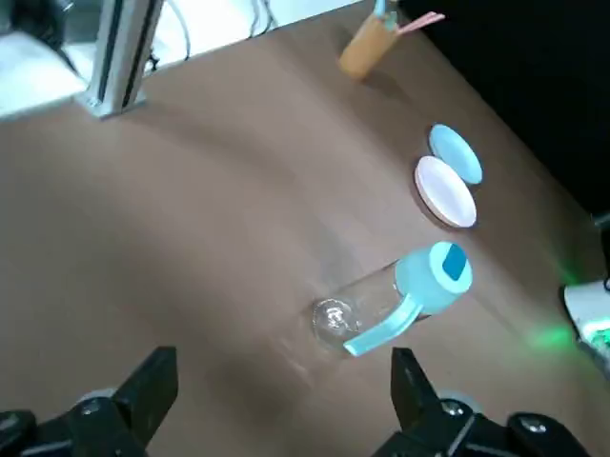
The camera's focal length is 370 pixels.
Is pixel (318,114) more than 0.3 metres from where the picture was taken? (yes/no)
yes
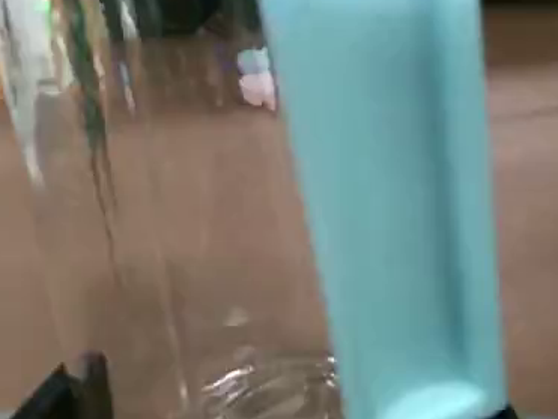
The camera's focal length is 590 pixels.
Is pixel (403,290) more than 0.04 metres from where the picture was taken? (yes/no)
yes
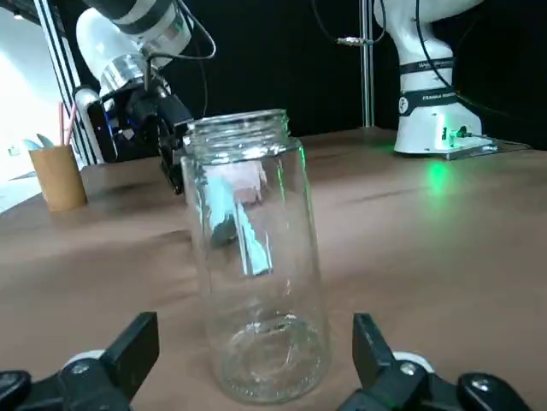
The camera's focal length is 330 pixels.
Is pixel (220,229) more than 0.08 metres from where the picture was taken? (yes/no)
yes
